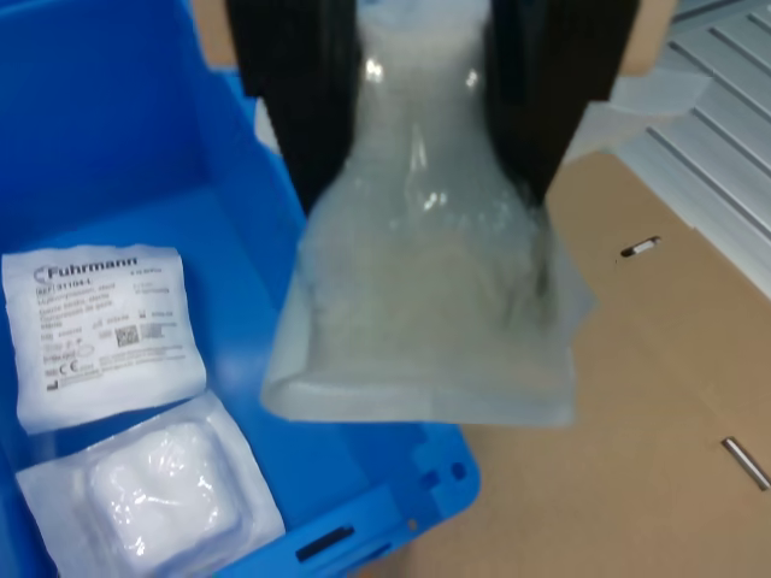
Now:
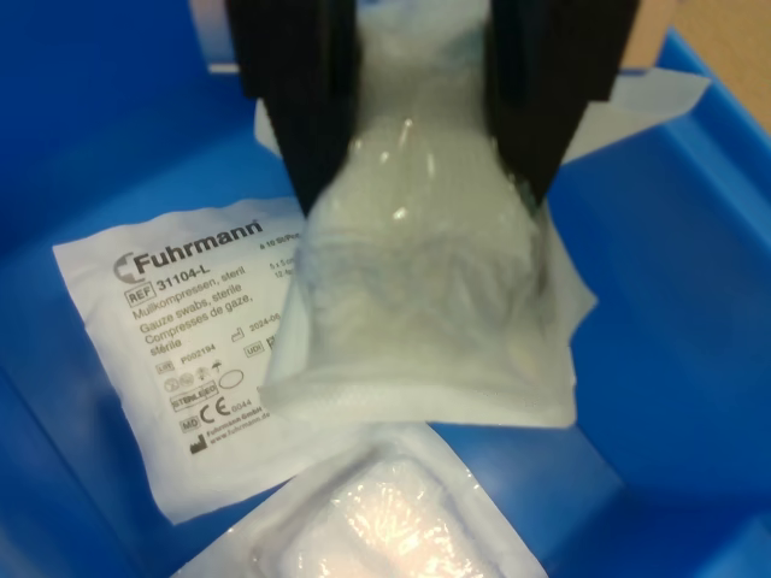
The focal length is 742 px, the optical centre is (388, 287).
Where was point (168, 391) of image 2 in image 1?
[43, 352]
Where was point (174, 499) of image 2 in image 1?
[30, 417]
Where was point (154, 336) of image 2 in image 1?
[46, 317]
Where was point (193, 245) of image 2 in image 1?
[88, 266]
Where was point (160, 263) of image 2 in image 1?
[63, 274]
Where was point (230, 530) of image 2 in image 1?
[73, 455]
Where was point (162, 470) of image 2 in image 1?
[26, 398]
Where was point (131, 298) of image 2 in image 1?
[39, 292]
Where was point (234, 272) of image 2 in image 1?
[107, 286]
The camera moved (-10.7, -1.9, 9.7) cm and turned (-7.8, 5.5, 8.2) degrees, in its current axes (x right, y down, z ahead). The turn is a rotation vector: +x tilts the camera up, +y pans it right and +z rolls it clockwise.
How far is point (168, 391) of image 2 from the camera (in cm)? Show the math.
In image 1: (43, 352)
Lens distortion: small
Corrected for the turn = (43, 352) rotated by (7.8, -5.5, -8.2) degrees = (-38, 308)
Parallax in x = -38 − 168 = -206 px
Pixels from centre = -38 − 388 = -426 px
Depth = (focal length × move right − pixels from centre × move ahead) / parallax = (742 × (-10.7) − (-426) × 9.7) / (-206) = (-7939.4 − (-4132.2)) / (-206) = -3807.2 / (-206) = 18.5 cm
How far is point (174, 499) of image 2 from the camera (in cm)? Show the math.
In image 1: (30, 417)
Lens distortion: small
Corrected for the turn = (30, 417) rotated by (7.8, -5.5, -8.2) degrees = (-38, 375)
Parallax in x = -38 − 174 = -212 px
Pixels from centre = -38 − 388 = -426 px
Depth = (focal length × move right − pixels from centre × move ahead) / parallax = (742 × (-10.7) − (-426) × 9.7) / (-212) = (-7939.4 − (-4132.2)) / (-212) = -3807.2 / (-212) = 18.0 cm
